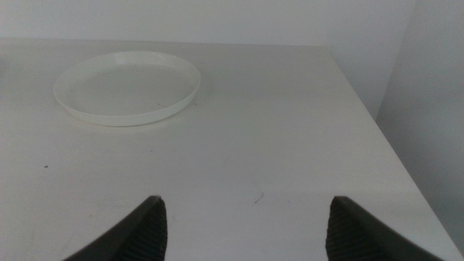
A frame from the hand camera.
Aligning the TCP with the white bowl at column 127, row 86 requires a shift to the left.
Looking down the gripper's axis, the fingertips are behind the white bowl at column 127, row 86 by 36.0 centimetres.
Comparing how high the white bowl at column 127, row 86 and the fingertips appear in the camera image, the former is higher.
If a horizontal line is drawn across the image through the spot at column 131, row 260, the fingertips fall above it.
